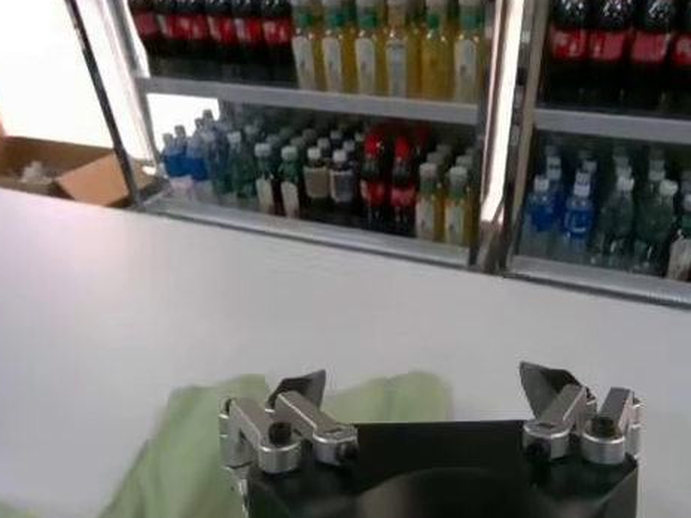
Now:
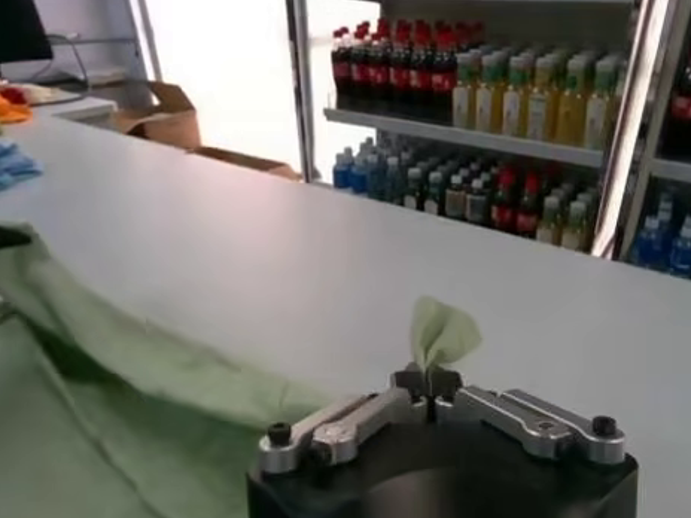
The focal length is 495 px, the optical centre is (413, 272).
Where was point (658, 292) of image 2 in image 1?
[582, 327]
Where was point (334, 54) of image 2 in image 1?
[132, 3]
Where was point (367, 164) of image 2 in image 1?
[203, 144]
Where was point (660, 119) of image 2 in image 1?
[538, 61]
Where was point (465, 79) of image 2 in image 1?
[305, 26]
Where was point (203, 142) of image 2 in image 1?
[5, 128]
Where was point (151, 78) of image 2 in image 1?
out of view
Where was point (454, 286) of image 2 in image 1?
[248, 372]
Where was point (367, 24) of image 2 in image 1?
out of view
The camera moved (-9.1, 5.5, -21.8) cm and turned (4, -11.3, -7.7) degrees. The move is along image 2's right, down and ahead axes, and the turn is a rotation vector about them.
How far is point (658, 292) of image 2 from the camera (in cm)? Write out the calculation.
Match in image 1: (582, 327)
Lens distortion: small
Corrected for the turn = (582, 327) rotated by (-4, 11.3, 7.7) degrees = (691, 401)
Parallax in y = 401 − 292 = 109 px
Pixels from centre = 401 − 272 = 129 px
Depth = (focal length × move down − pixels from centre × move ahead) / parallax = (495 × 5.5 − 129 × (-21.8)) / 109 = (2722.5 − (-2812.2)) / 109 = 5534.7 / 109 = 50.8 cm
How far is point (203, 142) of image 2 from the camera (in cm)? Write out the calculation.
Match in image 1: (5, 128)
Lens distortion: small
Corrected for the turn = (5, 128) rotated by (-4, 11.3, 7.7) degrees = (170, 140)
Parallax in x = 170 − 203 = -33 px
Pixels from centre = 170 − 413 = -243 px
Depth = (focal length × move right − pixels from centre × move ahead) / parallax = (495 × (-9.1) − (-243) × (-21.8)) / (-33) = (-4504.5 − 5297.4) / (-33) = -9801.9 / (-33) = 297.0 cm
